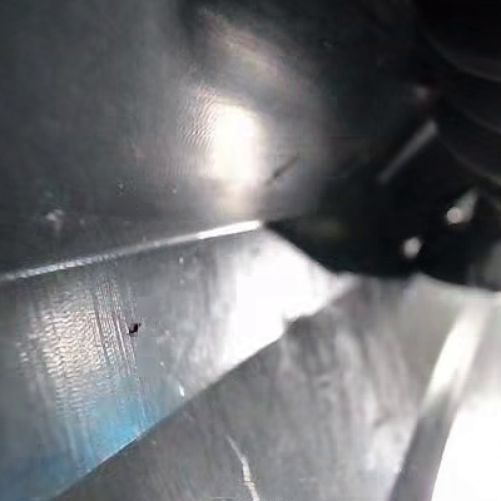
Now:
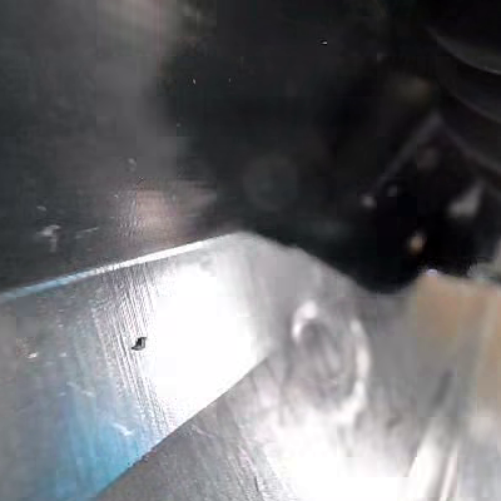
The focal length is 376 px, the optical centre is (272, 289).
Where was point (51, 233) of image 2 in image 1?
moved
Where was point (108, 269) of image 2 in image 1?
moved
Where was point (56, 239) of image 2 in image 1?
moved
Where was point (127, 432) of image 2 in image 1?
moved
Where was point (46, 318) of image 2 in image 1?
moved
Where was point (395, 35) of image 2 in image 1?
on the gripper
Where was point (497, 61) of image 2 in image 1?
on the gripper
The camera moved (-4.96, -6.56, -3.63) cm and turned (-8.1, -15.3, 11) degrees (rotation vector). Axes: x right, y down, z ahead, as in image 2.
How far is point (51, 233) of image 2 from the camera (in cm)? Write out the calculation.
In image 1: it moved, so can't triangulate
Estimated depth ≈ 5.0 cm
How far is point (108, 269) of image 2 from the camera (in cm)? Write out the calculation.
In image 1: it moved, so can't triangulate
Estimated depth ≈ 5.5 cm
